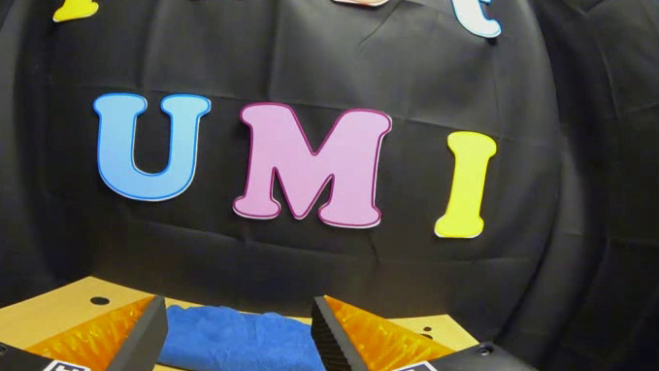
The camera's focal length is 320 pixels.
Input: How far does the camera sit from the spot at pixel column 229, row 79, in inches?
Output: 27.3 in
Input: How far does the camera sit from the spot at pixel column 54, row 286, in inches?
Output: 25.4 in
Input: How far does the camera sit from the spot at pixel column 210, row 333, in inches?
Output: 23.4 in
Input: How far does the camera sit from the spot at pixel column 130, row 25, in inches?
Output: 24.4 in
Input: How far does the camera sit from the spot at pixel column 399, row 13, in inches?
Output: 30.2 in
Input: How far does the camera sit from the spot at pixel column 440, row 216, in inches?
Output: 31.1 in
